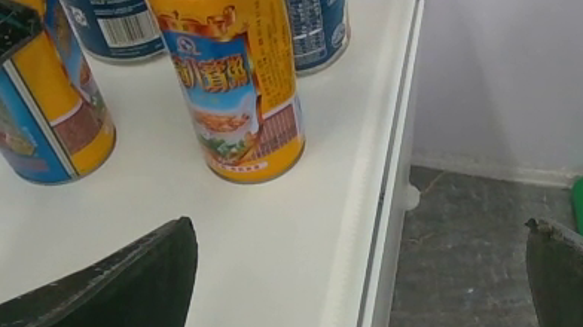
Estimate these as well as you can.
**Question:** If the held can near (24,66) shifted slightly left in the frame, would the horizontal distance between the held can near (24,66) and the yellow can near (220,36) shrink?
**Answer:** No.

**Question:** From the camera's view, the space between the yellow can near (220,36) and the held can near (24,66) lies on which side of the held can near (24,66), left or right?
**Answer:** Right.

